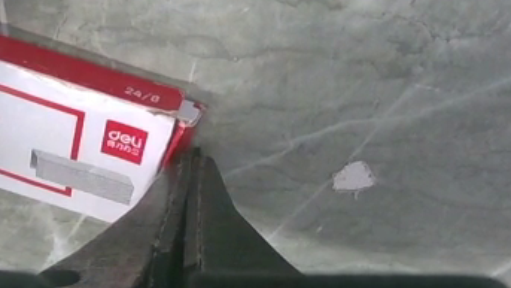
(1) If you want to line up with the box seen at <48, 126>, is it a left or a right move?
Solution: Left
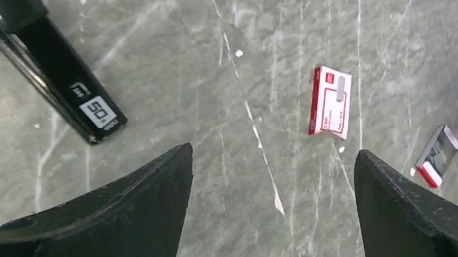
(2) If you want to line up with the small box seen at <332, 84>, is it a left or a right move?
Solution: Right
